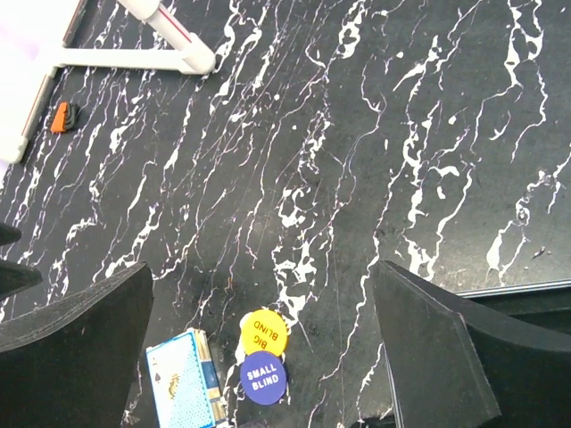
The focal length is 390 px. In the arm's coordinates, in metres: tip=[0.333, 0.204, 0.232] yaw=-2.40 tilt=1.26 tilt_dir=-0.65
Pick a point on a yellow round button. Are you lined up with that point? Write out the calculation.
Yellow round button: at (263, 332)
Going straight down, the gripper lands at: (377, 311)
Offset right in the image: about -0.108 m
Offset up in the image: about -0.013 m
Image right, in the arm's axes = (cos(yaw), sin(yaw)) = (cos(-2.40), sin(-2.40)) = (-0.737, -0.675)
Image up, in the arm's axes = (-sin(yaw), cos(yaw)) = (0.675, -0.737)
Move = offset right * image right + offset up * image up = -0.108 * (-0.737, -0.675) + (-0.013) * (0.675, -0.737) = (0.071, 0.082) m
Target = tip + move = (0.333, 0.204) + (0.071, 0.082) = (0.404, 0.286) m
Distance to move = sqrt(0.071^2 + 0.082^2) = 0.108 m
Lined up (within 0.02 m)? 0.108 >= 0.02, so no
